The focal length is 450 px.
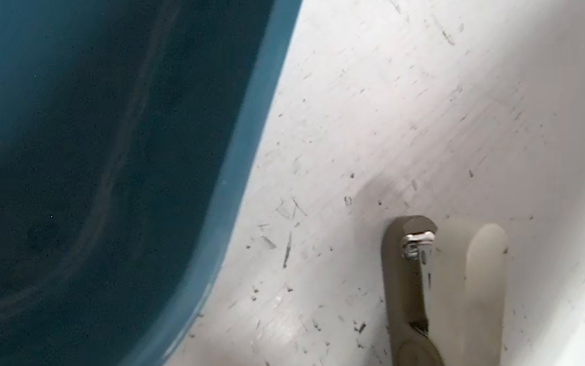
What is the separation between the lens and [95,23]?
135 mm

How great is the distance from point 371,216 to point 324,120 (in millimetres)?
40

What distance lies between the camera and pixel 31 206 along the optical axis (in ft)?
0.398

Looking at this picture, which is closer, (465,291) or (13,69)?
(13,69)

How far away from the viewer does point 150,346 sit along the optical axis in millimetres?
72

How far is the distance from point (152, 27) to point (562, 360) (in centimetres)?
24.2

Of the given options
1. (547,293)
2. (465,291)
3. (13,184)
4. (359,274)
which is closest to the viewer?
(13,184)

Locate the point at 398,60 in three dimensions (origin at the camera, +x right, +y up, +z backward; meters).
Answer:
(0.044, 0.047, -0.193)

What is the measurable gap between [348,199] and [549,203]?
0.422 feet

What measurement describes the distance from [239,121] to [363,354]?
0.118 metres

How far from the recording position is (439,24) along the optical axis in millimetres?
207

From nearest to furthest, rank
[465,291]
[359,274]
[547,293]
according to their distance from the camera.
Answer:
[465,291] → [359,274] → [547,293]

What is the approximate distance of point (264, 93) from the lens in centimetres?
8.7

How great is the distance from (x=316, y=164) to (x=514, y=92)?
0.406 feet

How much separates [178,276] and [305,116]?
10.2 cm

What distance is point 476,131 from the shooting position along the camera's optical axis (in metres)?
0.213

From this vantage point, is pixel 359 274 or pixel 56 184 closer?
pixel 56 184

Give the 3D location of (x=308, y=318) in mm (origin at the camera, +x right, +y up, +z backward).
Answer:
(6, -46, -161)

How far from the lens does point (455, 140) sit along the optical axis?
0.205m

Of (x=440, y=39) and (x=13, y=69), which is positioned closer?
(x=13, y=69)

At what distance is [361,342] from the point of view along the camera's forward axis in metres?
0.170

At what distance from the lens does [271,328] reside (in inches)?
6.05

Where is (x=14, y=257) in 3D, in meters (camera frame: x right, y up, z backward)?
(-0.072, -0.018, -0.118)
